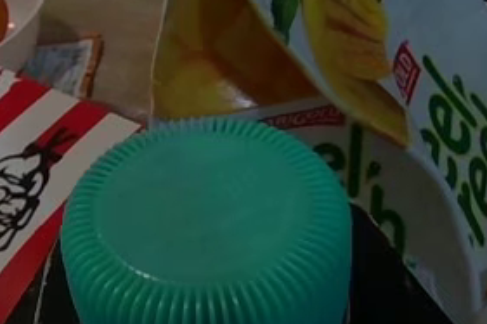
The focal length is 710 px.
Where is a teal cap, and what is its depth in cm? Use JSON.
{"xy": [205, 233], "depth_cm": 6.7}
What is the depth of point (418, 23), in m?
0.145
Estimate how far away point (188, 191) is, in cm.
7.2
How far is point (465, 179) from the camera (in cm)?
14.4
